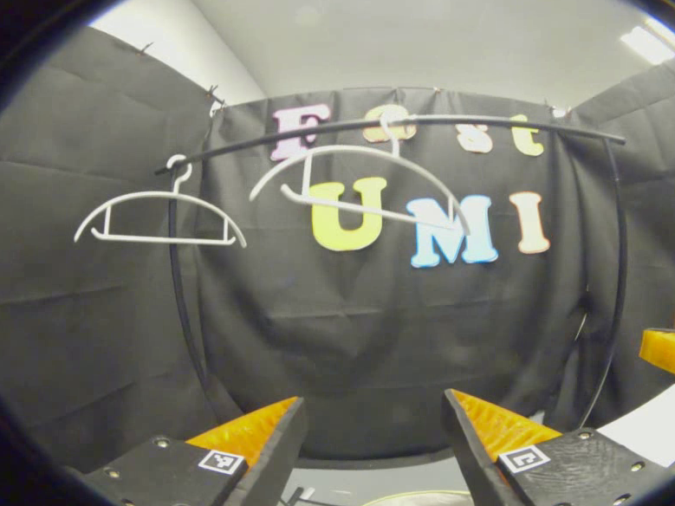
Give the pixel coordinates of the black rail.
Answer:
[423, 125]

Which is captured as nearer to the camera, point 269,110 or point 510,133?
point 510,133

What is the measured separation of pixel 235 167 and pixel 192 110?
0.481 m

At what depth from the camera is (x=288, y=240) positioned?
3.437 feet

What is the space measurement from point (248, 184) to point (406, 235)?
70.4cm

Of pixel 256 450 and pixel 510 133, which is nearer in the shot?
pixel 256 450

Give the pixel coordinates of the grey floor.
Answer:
(371, 477)

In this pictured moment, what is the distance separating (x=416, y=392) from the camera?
871 millimetres

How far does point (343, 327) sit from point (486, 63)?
103.99 inches

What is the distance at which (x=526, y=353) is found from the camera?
791 mm

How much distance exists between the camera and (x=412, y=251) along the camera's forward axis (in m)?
0.952

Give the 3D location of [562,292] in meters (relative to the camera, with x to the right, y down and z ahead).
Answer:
(0.835, 0.165, 0.775)

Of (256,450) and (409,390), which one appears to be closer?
(256,450)

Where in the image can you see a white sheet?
(661, 421)

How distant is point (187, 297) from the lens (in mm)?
1028

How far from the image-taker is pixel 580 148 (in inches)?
30.49

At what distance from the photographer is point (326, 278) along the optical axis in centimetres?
100.0

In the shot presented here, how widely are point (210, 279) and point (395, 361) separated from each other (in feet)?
2.709

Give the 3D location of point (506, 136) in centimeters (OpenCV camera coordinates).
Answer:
(71.4, -58.9, 94.2)

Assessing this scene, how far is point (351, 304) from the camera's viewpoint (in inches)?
38.24
